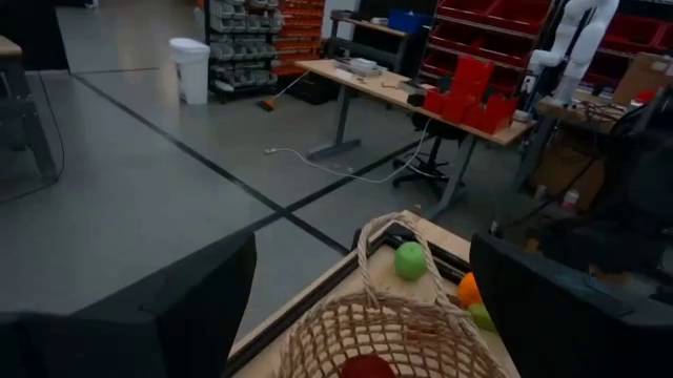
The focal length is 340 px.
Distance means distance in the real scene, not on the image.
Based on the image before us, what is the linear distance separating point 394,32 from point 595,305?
5169 millimetres

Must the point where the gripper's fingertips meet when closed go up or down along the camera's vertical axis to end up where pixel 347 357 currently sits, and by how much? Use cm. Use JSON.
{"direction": "down", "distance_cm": 23.1}

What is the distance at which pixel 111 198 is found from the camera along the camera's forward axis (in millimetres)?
2184

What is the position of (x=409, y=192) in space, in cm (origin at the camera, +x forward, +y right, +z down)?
(294.2, 61.1, 0.7)

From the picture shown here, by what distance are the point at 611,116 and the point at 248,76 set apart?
375.5 cm

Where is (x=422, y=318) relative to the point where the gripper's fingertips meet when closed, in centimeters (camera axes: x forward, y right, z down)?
(34.5, 10.2, 15.1)

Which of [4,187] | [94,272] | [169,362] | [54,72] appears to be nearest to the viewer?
[169,362]

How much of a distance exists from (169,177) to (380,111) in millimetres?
3044

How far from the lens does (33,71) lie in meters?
3.681

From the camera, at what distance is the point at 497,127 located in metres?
2.205

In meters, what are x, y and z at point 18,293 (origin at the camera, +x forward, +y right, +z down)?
(1.512, -1.437, 0.457)

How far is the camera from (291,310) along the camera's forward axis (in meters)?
0.635

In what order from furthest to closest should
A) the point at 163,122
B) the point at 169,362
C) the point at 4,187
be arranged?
1. the point at 163,122
2. the point at 4,187
3. the point at 169,362

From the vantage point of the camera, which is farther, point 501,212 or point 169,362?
point 501,212

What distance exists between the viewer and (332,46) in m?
5.201

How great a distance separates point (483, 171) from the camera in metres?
3.525

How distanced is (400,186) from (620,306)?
2.992 meters

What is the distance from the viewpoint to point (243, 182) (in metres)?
2.631

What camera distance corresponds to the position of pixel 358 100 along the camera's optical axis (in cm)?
502.9

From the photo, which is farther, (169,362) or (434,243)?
(434,243)

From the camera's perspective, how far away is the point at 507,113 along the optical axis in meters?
2.232

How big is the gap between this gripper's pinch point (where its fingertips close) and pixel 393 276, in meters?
0.701

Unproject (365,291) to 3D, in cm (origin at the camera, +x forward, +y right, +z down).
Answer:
(44.8, 3.5, 13.1)

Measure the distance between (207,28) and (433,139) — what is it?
2.737 metres

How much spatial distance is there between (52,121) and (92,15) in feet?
13.469

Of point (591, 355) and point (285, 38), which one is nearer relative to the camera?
point (591, 355)

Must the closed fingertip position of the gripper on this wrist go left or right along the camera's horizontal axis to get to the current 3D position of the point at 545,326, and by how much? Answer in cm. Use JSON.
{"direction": "right", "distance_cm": 3.6}
